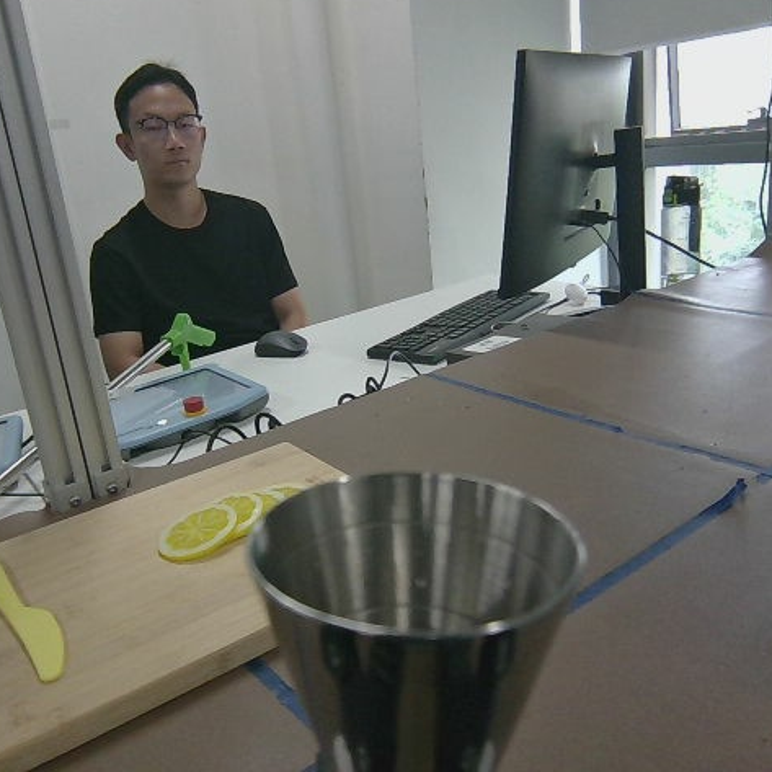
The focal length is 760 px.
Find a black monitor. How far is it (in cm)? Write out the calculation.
Position in the image: (575, 172)
Edge pixels: (573, 265), (579, 55)
Apparent size = √((579 - 573)² + (265 - 55)²) = 210 px
True size ≈ 31.3 cm
Depth = focal length × true size / apparent size = 760 × 31.3 / 210 = 113.3 cm
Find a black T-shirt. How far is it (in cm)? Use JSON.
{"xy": [219, 270], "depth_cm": 176.5}
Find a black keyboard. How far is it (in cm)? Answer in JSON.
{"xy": [426, 343], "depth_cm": 130.4}
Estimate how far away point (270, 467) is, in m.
0.649
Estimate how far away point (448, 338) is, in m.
1.323
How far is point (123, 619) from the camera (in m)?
0.462
